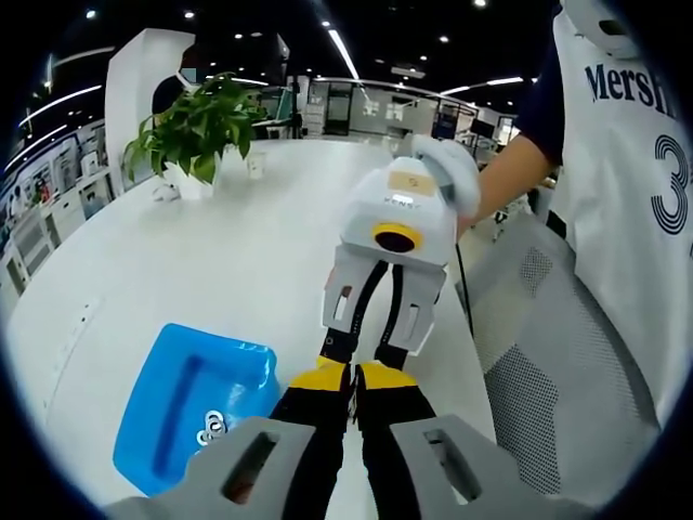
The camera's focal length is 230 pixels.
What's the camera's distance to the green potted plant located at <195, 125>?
33.6 cm.
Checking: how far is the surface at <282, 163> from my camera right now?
85.6 cm.
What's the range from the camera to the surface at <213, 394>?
16.4 cm.
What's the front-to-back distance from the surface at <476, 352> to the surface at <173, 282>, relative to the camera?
3.8 cm.
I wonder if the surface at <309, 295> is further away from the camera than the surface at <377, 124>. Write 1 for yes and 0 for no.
0
